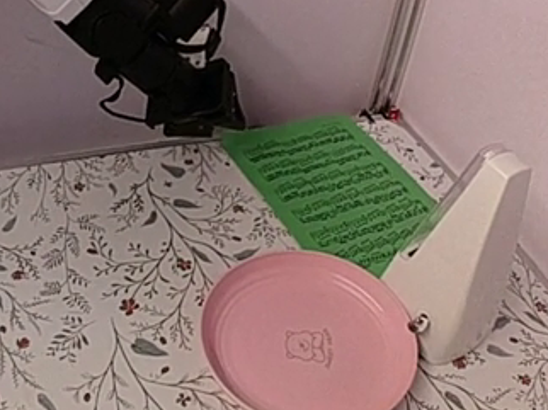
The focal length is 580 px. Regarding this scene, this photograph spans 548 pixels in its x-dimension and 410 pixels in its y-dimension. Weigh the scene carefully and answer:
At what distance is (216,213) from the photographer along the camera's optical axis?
2.102 feet

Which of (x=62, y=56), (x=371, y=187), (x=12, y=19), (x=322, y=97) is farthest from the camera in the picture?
(x=322, y=97)

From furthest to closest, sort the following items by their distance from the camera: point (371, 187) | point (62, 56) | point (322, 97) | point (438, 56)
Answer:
point (322, 97) > point (438, 56) > point (371, 187) > point (62, 56)

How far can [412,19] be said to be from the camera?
811 mm

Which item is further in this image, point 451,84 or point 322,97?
point 322,97

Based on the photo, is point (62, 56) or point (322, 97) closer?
point (62, 56)

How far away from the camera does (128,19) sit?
0.485 meters

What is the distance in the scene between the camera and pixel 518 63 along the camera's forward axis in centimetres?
66.0

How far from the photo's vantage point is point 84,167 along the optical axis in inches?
25.95

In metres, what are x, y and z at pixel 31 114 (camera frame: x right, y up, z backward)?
(-0.306, 0.115, -0.686)

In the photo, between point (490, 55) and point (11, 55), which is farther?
point (490, 55)

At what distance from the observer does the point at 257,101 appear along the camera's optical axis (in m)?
0.828

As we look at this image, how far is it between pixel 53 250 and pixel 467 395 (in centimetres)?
42.9

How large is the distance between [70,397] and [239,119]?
36.7 cm

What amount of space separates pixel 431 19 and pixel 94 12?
0.510m

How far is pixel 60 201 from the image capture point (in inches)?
24.00

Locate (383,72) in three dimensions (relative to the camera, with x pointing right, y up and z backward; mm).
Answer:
(173, 205, -882)

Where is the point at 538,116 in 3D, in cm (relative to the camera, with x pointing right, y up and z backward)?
(32.0, 10.3, -64.7)

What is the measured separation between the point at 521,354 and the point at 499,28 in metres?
0.391

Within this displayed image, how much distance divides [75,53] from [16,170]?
0.161m

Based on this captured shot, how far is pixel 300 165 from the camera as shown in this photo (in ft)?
2.395

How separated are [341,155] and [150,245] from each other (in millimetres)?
297

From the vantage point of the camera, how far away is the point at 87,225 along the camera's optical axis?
0.592 metres
